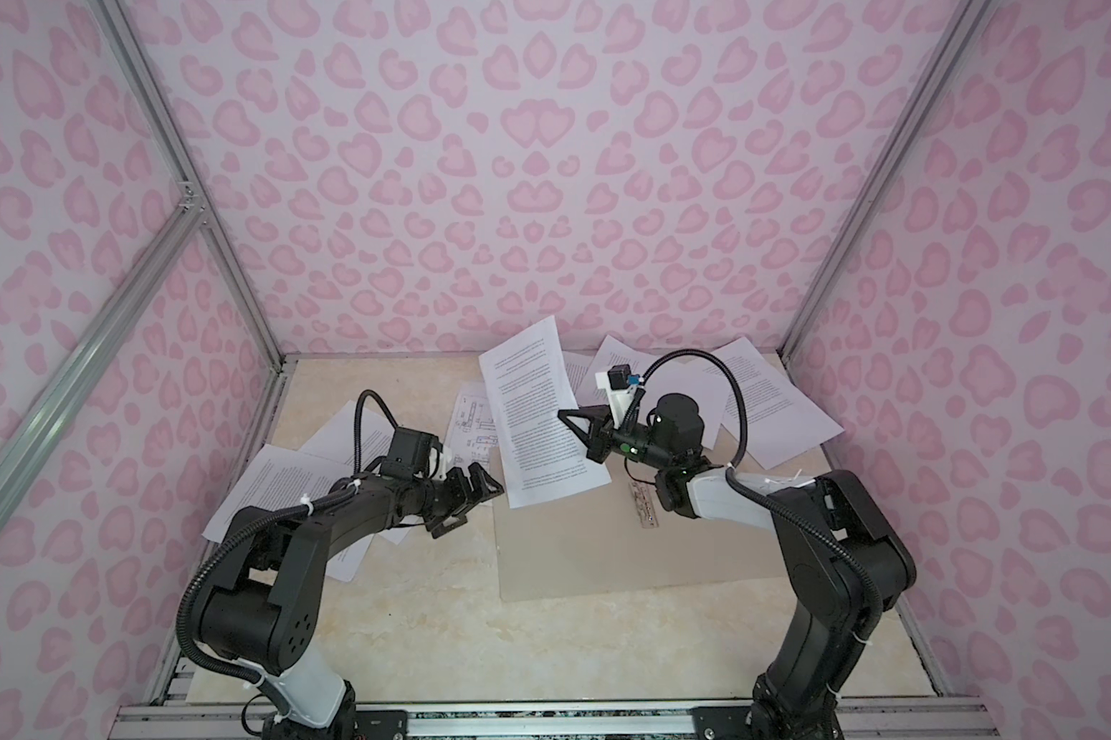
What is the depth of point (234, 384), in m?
1.112
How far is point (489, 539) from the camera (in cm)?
94.8
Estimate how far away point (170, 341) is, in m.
0.910
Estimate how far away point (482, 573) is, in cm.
90.8
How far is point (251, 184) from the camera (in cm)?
95.6
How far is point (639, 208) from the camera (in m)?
1.001
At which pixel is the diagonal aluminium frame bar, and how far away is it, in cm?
(165, 239), 86.0 cm
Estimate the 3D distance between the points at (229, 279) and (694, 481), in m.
0.944
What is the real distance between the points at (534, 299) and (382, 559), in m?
0.612
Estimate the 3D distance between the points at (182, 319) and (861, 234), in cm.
124.5
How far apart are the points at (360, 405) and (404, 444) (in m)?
0.092
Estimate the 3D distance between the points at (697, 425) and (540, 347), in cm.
29.4
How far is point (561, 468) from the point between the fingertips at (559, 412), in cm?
9.5
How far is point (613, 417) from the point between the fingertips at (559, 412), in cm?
10.7
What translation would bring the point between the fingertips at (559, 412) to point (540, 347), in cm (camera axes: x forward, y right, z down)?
1.8, -3.0, -10.9
